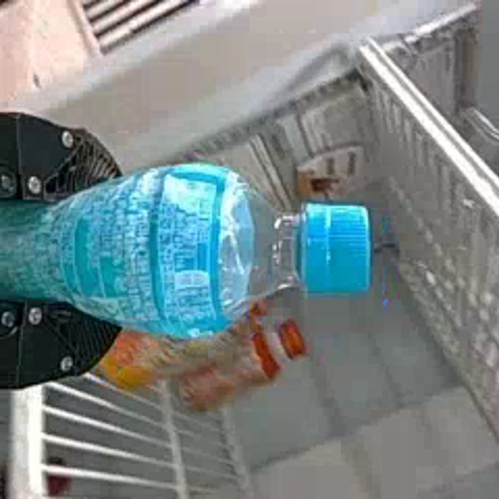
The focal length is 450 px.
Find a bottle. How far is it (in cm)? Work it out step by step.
Pixel: (167, 246)
Opposite edges: (129, 175), (129, 327)
Size in pixels = 327 - 175 = 152 px
Physical size ≈ 4.6 cm
Depth = focal length × physical size / size in pixels = 450 × 4.6 / 152 = 13.6 cm
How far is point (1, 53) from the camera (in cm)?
168.4
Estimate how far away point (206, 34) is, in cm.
31.2
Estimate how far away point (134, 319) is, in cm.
13.6
